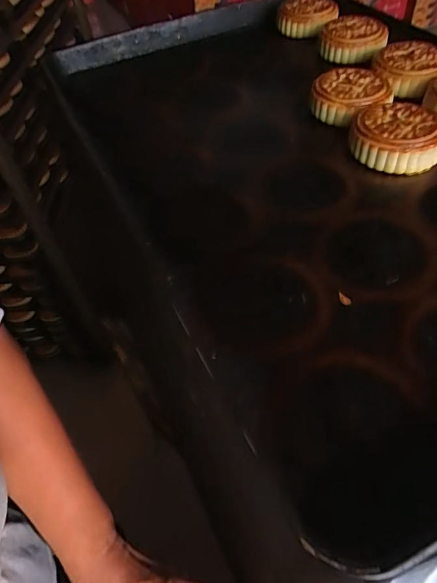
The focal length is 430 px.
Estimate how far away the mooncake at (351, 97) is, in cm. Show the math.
Edges: (310, 97), (393, 97)
Real size ≈ 8.2 cm
Apparent size = 393 − 310 = 83 px
Depth = focal length × real size / apparent size = 430 × 8.2 / 83 = 42.5 cm
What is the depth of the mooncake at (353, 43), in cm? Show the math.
Edges: (319, 39), (388, 39)
Real size ≈ 8.1 cm
Apparent size = 388 − 319 = 69 px
Depth = focal length × real size / apparent size = 430 × 8.1 / 69 = 50.5 cm
